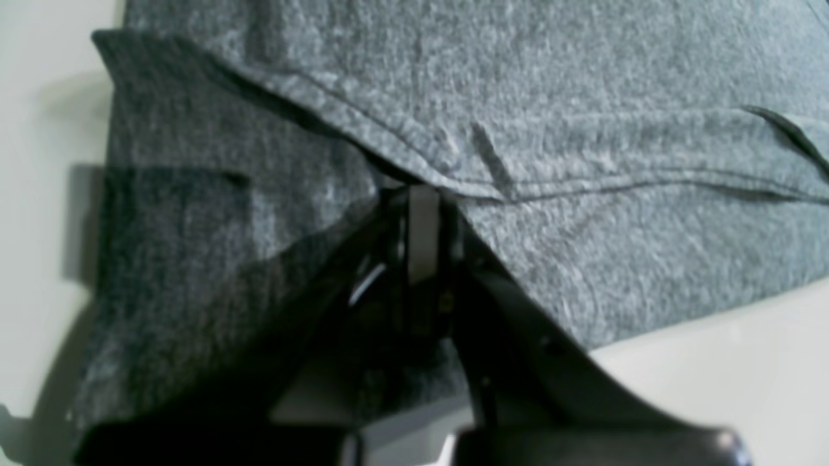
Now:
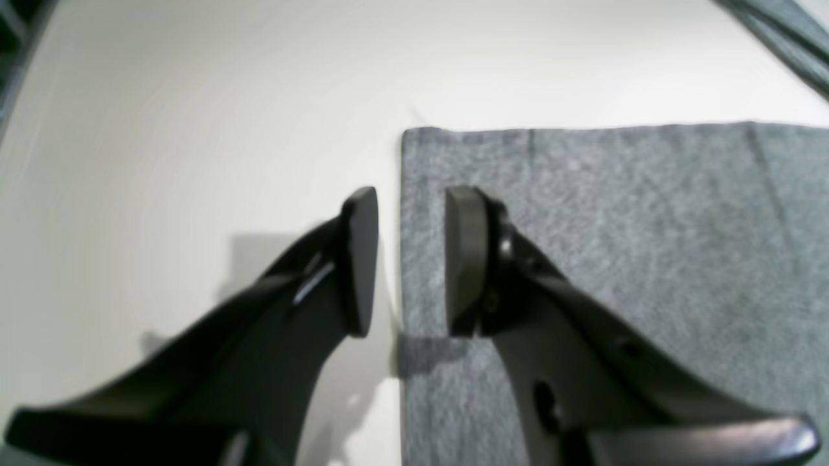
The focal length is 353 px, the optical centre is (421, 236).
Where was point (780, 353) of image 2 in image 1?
[796, 180]
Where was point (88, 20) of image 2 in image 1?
out of view
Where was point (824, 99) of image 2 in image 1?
out of view
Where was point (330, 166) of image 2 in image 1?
out of view
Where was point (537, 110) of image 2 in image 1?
out of view
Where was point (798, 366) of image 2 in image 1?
[811, 199]
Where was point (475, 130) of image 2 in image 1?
out of view
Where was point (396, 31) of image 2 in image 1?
out of view
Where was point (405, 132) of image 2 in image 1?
out of view
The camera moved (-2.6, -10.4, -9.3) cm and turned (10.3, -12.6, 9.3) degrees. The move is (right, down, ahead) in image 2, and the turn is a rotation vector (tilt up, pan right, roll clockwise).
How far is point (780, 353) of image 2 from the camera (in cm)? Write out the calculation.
Match in image 1: (796, 180)
Lens distortion: too large to triangulate
Depth: about 21.6 cm
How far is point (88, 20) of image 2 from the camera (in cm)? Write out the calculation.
Match in image 1: out of view, so can't triangulate
Depth: about 32.3 cm
